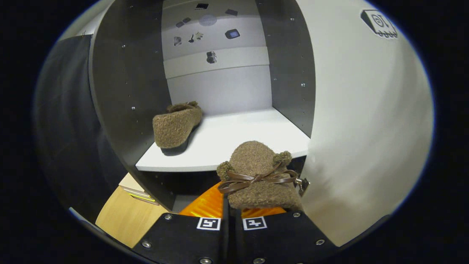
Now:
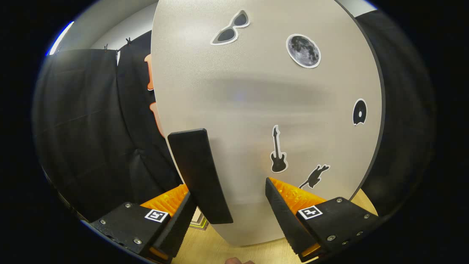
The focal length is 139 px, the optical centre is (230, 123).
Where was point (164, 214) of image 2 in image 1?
on the gripper
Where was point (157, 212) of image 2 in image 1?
on the gripper
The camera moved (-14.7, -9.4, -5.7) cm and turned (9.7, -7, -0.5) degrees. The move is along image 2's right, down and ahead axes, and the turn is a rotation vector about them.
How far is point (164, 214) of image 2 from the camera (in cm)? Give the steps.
In image 1: it moves with the camera, so can't triangulate
Estimated depth ≈ 6.6 cm
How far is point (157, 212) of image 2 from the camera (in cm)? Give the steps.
In image 1: it moves with the camera, so can't triangulate
Estimated depth ≈ 6.6 cm
